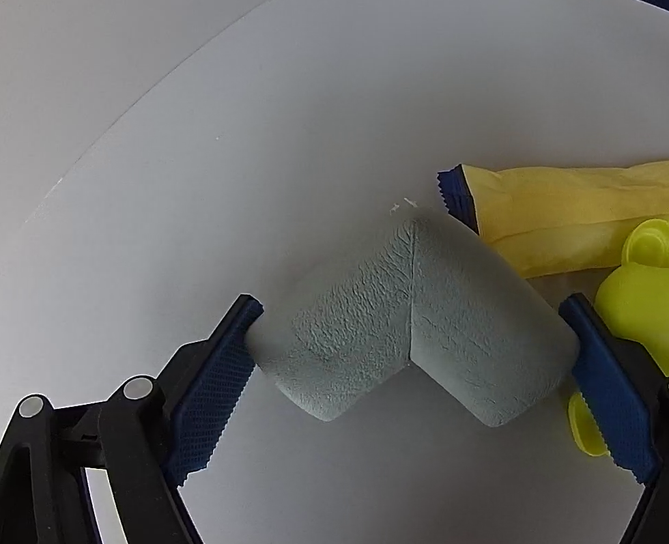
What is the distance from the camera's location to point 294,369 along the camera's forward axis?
99mm

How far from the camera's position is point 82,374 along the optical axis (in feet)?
0.449

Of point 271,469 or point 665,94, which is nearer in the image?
point 271,469

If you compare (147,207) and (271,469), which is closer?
(271,469)

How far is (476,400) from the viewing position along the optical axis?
3.71 inches

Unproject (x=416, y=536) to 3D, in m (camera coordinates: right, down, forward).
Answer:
(0.018, 0.073, 0.098)

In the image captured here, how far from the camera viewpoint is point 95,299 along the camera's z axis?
151 mm

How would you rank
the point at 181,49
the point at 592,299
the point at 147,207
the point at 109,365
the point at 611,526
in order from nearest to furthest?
the point at 611,526, the point at 592,299, the point at 109,365, the point at 147,207, the point at 181,49

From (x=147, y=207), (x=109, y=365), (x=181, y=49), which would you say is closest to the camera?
(x=109, y=365)

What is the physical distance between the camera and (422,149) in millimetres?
157

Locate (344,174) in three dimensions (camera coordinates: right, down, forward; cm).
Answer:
(0.3, -3.7, 15.8)

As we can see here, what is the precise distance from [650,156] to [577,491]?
137 mm

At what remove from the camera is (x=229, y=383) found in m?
0.098

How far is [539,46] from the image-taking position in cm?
17.9

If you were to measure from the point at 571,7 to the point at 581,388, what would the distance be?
24.0 centimetres

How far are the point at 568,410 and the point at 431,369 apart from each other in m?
0.047

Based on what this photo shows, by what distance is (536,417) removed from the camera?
105 mm

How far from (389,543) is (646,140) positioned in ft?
0.603

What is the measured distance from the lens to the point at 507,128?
155 millimetres

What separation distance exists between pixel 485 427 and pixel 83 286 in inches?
6.21

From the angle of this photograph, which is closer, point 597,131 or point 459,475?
point 459,475

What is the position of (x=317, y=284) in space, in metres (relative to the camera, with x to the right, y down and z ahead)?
(-0.004, 0.003, 0.095)

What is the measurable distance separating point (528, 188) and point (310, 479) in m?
0.110
